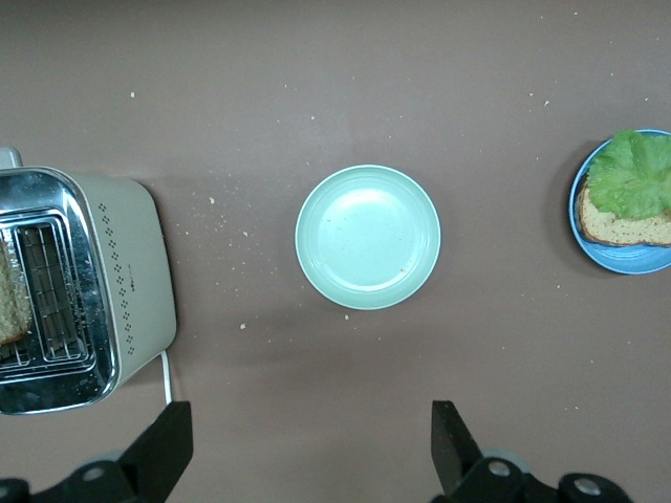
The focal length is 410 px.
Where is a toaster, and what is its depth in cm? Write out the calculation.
Position in the image: (85, 254)
Edge pixels: (88, 174), (88, 405)
Span in the image = 405 − 174 = 231 px
True span ≈ 24.2 cm
Depth = focal length × true span / span in the image = 410 × 24.2 / 231 = 43.0 cm
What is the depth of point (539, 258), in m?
0.59
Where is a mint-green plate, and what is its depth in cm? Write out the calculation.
Position in the image: (369, 225)
Edge pixels: (296, 236), (439, 236)
Span in the image = 439 − 296 = 143 px
True span ≈ 19.8 cm
Depth = focal length × true span / span in the image = 410 × 19.8 / 143 = 56.8 cm
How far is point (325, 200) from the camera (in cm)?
56.2
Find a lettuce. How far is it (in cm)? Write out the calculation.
Position in the image: (630, 172)
Edge pixels: (629, 130), (629, 217)
Span in the image = 217 − 130 = 87 px
True span ≈ 11.6 cm
Depth = focal length × true span / span in the image = 410 × 11.6 / 87 = 54.7 cm
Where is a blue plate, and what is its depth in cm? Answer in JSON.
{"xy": [640, 259], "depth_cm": 57.6}
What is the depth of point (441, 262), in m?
0.59
